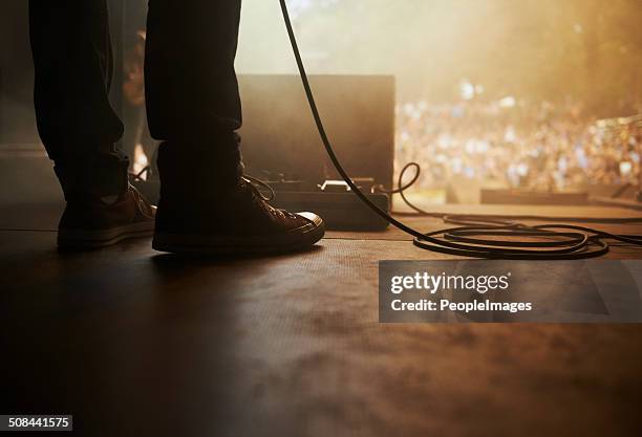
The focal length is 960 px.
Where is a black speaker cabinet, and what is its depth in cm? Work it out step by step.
Position in the image: (299, 135)
Endpoints: (243, 124), (393, 129)
Apparent span = √((393 − 243)² + (129 − 124)²) = 150 px
Real span ≈ 46.9 cm
Depth = focal length × real span / apparent span = 960 × 46.9 / 150 = 300.2 cm
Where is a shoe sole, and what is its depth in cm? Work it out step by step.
Position in the image: (240, 242)
Endpoints: (152, 246), (324, 234)
Apparent span = √((324 − 152)² + (246 − 234)²) = 172 px
Real span ≈ 29.6 cm
Depth = focal length × real span / apparent span = 960 × 29.6 / 172 = 165.2 cm
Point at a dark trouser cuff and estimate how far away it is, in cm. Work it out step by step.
Position in the image: (93, 176)
Endpoints: (58, 178), (127, 173)
Apparent span = √((127 − 58)² + (178 − 173)²) = 69 px
Real span ≈ 12.7 cm
Depth = focal length × real span / apparent span = 960 × 12.7 / 69 = 176.7 cm
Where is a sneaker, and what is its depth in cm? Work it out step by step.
Position in the image: (234, 224)
Endpoints: (156, 224), (324, 228)
Apparent span = √((324 − 156)² + (228 − 224)²) = 168 px
Real span ≈ 28.8 cm
Depth = focal length × real span / apparent span = 960 × 28.8 / 168 = 164.6 cm
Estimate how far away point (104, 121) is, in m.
1.718
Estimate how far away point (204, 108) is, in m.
1.575
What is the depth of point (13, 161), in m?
3.226
